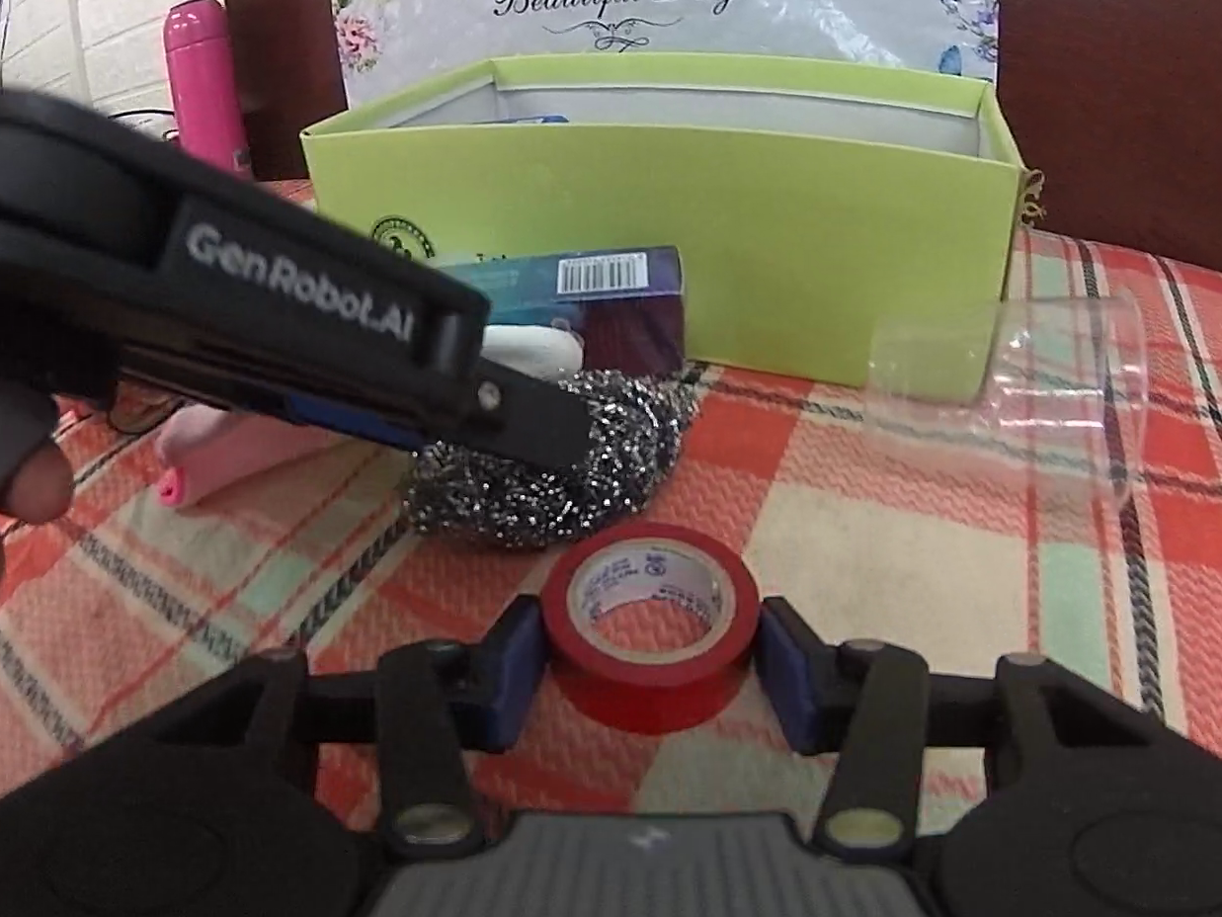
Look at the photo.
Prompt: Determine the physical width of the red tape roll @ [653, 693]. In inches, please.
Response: ~1.5 in

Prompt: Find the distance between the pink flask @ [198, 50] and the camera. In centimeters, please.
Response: ~47.8 cm

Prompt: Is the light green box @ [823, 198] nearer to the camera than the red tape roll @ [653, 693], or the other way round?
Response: the red tape roll

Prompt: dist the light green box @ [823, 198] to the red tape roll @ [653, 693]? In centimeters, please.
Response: ~15.5 cm

